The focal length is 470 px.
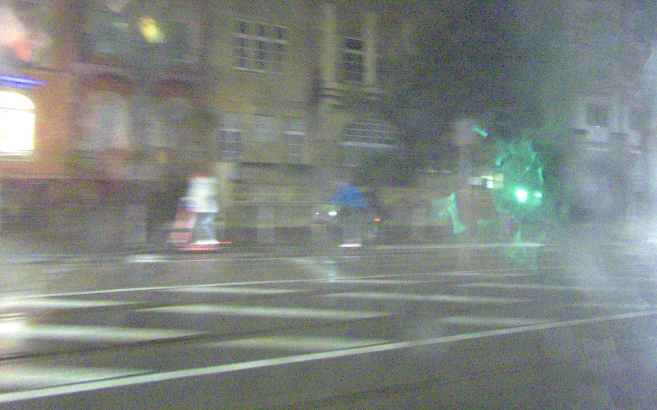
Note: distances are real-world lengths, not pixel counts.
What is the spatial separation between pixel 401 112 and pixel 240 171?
6.71 metres

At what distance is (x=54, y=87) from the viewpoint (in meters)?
18.2

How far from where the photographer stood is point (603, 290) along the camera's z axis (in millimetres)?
28853

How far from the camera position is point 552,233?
15.9 metres

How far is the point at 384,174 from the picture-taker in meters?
19.6

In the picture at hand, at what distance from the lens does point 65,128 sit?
60.3ft

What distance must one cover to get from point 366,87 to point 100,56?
35.4 feet

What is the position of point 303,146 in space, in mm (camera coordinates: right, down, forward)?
(-1144, -2636, 21844)

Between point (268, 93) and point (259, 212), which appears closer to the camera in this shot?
point (259, 212)

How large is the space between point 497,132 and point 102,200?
47.1 feet

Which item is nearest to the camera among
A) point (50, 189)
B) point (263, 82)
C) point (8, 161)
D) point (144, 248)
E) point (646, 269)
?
point (646, 269)

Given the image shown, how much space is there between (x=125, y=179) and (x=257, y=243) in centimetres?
802

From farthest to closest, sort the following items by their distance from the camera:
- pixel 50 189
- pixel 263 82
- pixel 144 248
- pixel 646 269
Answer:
pixel 263 82 > pixel 50 189 > pixel 144 248 > pixel 646 269

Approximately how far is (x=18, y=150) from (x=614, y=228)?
2167 cm

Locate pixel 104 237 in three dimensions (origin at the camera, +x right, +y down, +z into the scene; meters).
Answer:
(-5.55, 0.76, 12.24)

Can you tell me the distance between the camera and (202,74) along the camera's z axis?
18065mm

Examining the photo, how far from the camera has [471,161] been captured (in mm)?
20170

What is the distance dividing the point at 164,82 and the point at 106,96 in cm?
293

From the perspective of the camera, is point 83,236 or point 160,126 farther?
point 160,126

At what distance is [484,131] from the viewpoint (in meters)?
16.2

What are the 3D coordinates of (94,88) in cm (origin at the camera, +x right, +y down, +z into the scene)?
(-903, -437, 1876)

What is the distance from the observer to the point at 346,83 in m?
20.3

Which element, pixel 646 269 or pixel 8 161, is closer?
pixel 646 269
